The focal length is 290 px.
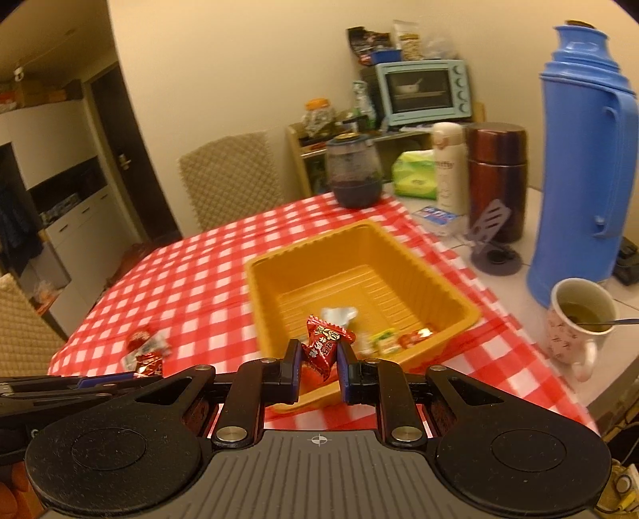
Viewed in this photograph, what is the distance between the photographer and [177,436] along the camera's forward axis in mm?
52

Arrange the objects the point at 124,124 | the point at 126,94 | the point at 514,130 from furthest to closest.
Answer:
the point at 124,124, the point at 126,94, the point at 514,130

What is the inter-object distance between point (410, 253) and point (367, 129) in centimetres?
105.3

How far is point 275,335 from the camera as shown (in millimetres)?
337

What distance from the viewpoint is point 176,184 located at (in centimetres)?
140.9

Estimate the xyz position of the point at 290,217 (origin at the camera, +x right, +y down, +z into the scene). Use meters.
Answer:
(-0.069, -0.142, 0.715)

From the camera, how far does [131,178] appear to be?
269.3 cm

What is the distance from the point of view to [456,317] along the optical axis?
0.932ft

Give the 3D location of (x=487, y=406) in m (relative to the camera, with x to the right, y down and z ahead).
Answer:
(0.043, 0.033, 0.062)

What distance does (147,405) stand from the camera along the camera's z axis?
0.061 meters

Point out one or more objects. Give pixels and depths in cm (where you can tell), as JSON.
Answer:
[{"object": "tissue pack", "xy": [415, 176], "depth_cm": 63.8}, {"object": "tray", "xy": [360, 236], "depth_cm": 46.5}, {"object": "phone stand", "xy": [492, 220], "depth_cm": 37.7}, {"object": "red sweet", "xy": [415, 335]}, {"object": "dark jar", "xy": [354, 172], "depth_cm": 61.7}, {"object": "brown canister", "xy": [495, 176], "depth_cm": 39.1}]

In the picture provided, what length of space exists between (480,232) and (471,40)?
1151mm

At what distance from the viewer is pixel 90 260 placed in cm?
207.2

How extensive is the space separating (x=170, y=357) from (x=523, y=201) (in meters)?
0.617

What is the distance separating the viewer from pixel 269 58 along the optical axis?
45.67 inches

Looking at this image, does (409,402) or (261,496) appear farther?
(409,402)

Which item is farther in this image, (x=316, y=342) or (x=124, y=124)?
(x=124, y=124)

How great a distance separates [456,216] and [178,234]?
10.072 ft
